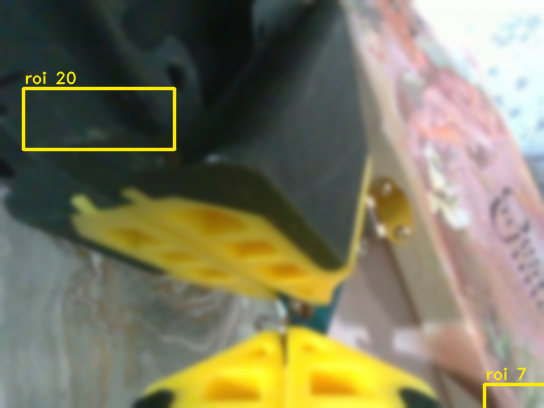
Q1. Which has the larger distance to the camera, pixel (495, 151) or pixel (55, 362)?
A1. pixel (495, 151)

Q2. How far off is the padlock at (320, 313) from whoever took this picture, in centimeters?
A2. roughly 10.3 cm

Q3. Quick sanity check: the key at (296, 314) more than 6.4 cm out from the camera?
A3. yes

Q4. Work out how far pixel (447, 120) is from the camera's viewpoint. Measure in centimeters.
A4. roughly 16.0 cm

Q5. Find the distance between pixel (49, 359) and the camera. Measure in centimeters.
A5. roughly 10.9 cm

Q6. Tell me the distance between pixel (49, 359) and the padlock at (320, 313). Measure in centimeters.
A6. roughly 8.2 cm

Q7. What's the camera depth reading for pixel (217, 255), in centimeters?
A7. roughly 6.3 cm

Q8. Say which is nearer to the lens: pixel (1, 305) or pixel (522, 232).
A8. pixel (1, 305)

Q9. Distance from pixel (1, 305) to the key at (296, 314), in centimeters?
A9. roughly 8.6 cm

